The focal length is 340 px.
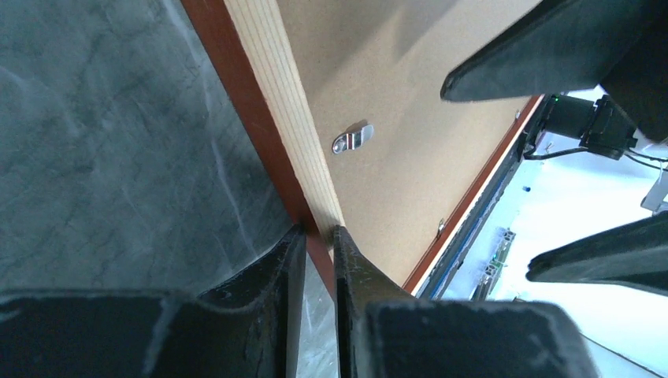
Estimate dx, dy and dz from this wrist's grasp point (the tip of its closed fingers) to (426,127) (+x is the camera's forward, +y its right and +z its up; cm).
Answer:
(6.1, 6.4, 5.7)

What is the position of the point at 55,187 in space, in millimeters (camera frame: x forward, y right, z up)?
(77, -64, 1)

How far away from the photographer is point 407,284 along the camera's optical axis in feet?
1.023

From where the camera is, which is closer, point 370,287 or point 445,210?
point 370,287

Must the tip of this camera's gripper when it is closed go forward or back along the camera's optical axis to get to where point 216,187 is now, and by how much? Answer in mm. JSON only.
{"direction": "back", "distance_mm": 37}

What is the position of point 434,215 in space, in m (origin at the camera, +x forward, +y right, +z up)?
(0.297, 0.089, -0.021)

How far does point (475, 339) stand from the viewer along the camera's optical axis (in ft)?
0.102

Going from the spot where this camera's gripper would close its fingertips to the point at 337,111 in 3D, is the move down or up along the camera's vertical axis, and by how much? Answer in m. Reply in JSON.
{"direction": "up", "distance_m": 0.049}

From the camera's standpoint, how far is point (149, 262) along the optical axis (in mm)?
103

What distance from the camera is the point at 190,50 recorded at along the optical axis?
0.290 ft

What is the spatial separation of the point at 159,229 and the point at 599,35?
16.9 cm

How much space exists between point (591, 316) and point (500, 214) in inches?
73.99

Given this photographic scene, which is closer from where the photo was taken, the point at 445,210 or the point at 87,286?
the point at 87,286

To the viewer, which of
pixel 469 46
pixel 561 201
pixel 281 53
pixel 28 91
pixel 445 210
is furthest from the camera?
pixel 561 201

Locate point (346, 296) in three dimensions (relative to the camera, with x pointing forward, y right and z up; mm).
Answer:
(75, 3, -23)

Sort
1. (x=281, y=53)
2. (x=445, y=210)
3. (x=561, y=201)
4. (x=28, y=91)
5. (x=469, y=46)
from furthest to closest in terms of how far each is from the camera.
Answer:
(x=561, y=201) → (x=445, y=210) → (x=469, y=46) → (x=281, y=53) → (x=28, y=91)

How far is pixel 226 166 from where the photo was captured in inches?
4.42

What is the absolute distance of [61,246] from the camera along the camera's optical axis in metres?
0.083

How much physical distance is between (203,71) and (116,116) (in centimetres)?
2.6

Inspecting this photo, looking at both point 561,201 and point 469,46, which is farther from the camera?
point 561,201

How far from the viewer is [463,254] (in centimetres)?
50.6

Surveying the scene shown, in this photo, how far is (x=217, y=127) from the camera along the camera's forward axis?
4.10 inches

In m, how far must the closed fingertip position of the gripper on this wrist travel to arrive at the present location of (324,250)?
0.009

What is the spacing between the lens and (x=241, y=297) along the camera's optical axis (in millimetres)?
73

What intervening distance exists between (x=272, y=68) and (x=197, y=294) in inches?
3.36

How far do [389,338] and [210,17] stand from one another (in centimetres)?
8.5

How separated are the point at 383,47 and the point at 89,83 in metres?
0.107
